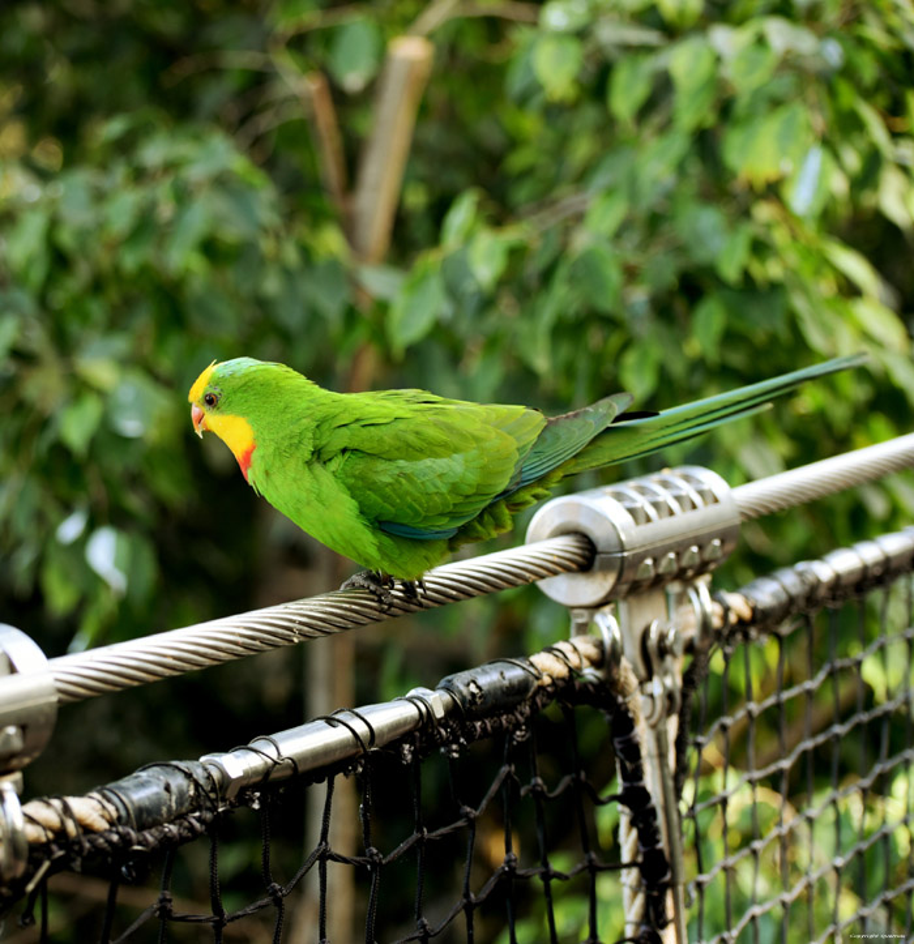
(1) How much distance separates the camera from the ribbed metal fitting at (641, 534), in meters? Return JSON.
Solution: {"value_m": 1.059}
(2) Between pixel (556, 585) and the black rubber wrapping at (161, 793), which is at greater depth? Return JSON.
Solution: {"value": "pixel (556, 585)"}
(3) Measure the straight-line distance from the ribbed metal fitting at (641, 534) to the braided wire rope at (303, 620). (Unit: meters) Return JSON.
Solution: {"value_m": 0.224}
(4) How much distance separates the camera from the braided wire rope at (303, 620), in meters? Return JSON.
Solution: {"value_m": 0.953}
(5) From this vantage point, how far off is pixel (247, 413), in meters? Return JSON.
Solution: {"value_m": 1.183}
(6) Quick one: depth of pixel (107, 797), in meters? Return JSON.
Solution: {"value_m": 0.838}
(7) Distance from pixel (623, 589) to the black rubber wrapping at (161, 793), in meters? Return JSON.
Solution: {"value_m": 0.330}
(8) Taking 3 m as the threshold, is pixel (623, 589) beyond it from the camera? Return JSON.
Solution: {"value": false}
